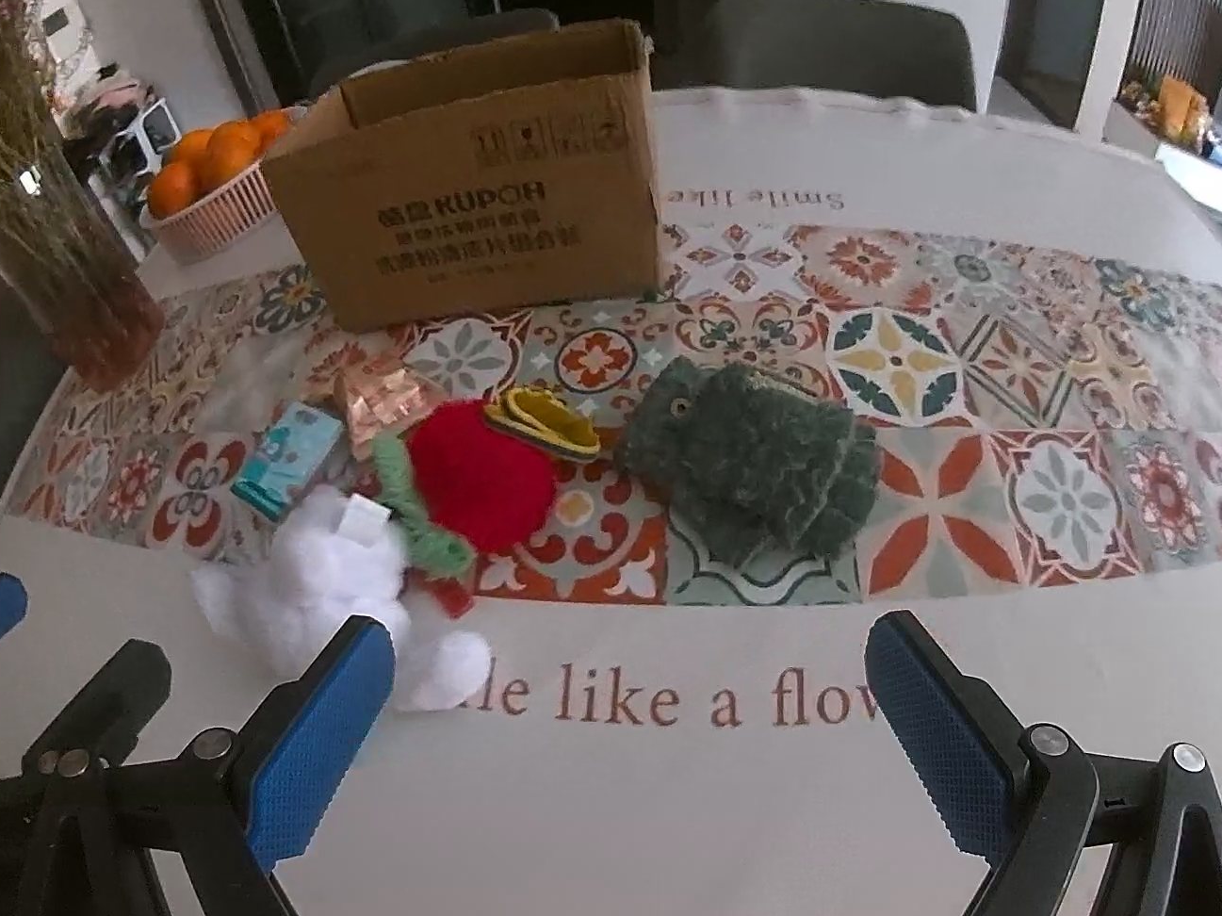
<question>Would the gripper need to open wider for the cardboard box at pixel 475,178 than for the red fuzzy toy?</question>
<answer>yes</answer>
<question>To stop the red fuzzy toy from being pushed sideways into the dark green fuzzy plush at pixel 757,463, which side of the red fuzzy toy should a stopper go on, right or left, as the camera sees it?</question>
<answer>right</answer>
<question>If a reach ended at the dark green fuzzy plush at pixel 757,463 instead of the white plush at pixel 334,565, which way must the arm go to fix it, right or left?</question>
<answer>left</answer>
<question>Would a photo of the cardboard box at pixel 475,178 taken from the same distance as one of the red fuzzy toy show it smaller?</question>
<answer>no</answer>
